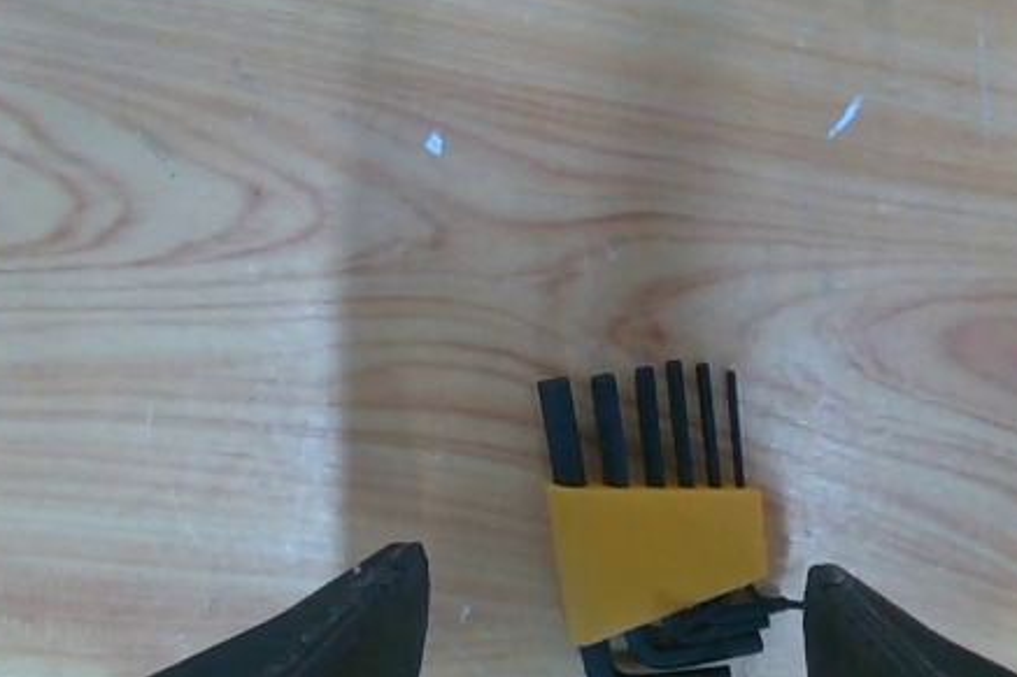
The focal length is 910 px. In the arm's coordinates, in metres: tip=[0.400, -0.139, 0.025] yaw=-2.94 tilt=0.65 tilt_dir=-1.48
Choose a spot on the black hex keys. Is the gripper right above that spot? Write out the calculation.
Black hex keys: pixel (657, 552)
Going straight down, the gripper lands at: (611, 569)
Gap right in the picture ~ 0.009 m
Gap up in the picture ~ 0.002 m
Picture right, in the arm's axes = (cos(yaw), sin(yaw)) = (cos(-2.94), sin(-2.94)) = (-0.980, -0.200)
Picture up, in the arm's axes = (-sin(yaw), cos(yaw)) = (0.200, -0.980)
Move = gap right * picture right + gap up * picture up = 0.009 * (-0.980, -0.200) + 0.002 * (0.200, -0.980) = (-0.008, -0.004) m
Target = tip + move = (0.400, -0.139) + (-0.008, -0.004) = (0.392, -0.143) m
Distance to move = sqrt((-0.008)**2 + (-0.004)**2) = 0.009 m
Lined up (within 0.02 m)? 0.009 < 0.02, so yes
